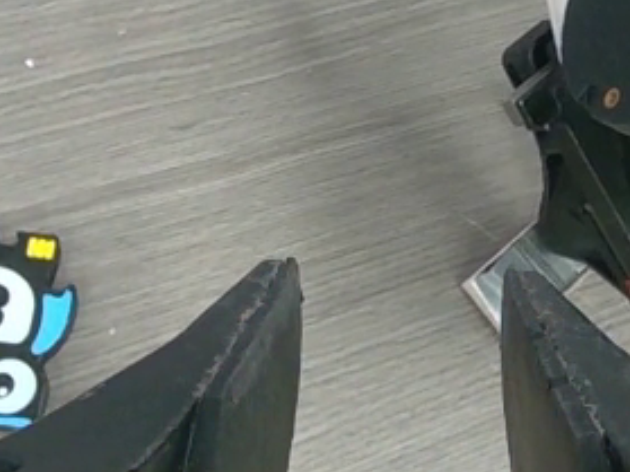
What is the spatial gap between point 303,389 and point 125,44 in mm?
150

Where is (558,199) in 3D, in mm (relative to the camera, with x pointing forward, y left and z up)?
(342, -88, 13)

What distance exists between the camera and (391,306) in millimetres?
381

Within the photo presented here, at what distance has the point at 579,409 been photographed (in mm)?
86

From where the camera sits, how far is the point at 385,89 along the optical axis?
0.402 m

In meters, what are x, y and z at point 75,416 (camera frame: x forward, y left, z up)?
(0.090, 0.021, -0.016)

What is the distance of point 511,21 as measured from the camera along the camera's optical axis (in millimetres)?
421

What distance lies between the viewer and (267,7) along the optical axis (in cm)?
40.1

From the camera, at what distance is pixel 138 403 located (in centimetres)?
9.2

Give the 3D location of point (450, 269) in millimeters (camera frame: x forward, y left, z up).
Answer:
(388, -55, -13)

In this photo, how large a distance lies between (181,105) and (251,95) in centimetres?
2.8

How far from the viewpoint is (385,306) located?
38.0 centimetres

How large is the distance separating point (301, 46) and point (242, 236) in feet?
0.275

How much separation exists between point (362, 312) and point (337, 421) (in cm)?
4.2

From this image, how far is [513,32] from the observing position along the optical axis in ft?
1.377

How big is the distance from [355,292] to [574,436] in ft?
0.981

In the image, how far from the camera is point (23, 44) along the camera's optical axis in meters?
0.379

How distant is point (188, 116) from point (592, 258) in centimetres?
16.3
